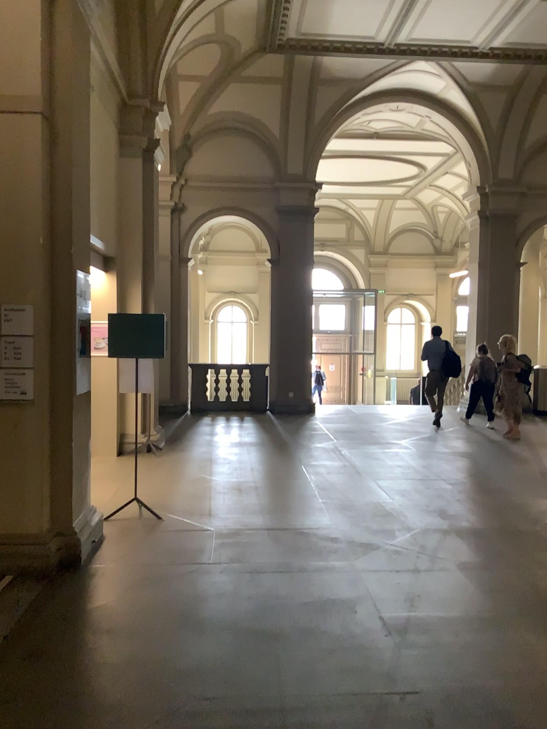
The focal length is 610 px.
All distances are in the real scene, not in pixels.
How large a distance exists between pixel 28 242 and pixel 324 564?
3024mm

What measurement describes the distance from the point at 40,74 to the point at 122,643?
11.9ft

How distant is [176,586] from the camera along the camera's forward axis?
387 cm

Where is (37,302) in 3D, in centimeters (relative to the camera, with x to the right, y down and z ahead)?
(-161, -37, 414)

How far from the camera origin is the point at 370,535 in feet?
15.8

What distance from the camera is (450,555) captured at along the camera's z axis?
444 cm

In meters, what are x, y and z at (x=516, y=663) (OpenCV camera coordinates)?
(1.22, 1.54, 3.04)

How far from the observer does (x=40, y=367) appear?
165 inches

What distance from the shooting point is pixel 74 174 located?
169 inches

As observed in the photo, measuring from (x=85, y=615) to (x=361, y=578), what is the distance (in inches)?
69.7

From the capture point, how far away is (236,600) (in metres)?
3.69

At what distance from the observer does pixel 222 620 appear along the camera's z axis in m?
3.43

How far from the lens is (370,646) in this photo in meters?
3.19

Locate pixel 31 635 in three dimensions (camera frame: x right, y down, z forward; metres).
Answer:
(-1.28, 1.48, 3.22)

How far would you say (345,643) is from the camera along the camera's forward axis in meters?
3.21

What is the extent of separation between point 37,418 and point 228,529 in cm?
176
